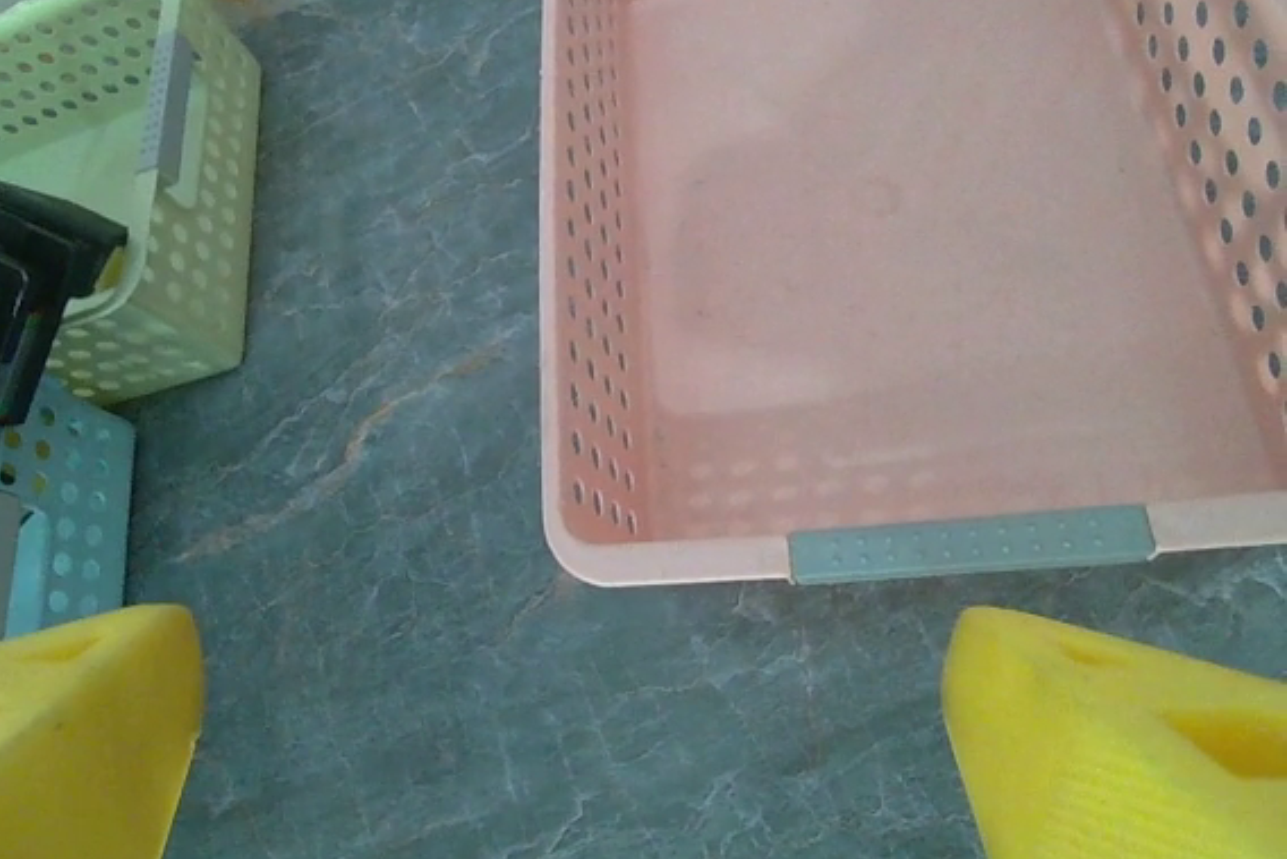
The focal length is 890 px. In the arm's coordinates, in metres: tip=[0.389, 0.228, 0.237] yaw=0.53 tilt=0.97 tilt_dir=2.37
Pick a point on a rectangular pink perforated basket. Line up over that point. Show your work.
Rectangular pink perforated basket: at (902, 254)
Where the gripper would land: (832, 723)
Error right in the picture ≈ 0.046 m
Error up in the picture ≈ 0.156 m
Picture right, in the arm's axes = (cos(yaw), sin(yaw)) = (cos(0.53), sin(0.53)) = (0.863, 0.506)
Picture up, in the arm's axes = (-sin(yaw), cos(yaw)) = (-0.506, 0.863)
Move = error right * picture right + error up * picture up = 0.046 * (0.863, 0.506) + 0.156 * (-0.506, 0.863) = (-0.039, 0.158) m
New position = tip + move = (0.389, 0.228) + (-0.039, 0.158) = (0.350, 0.386) m
Distance to move = sqrt((-0.039)^2 + 0.158^2) = 0.163 m
Lined up to begin with (within 0.02 m)? 0.163 >= 0.02, so no
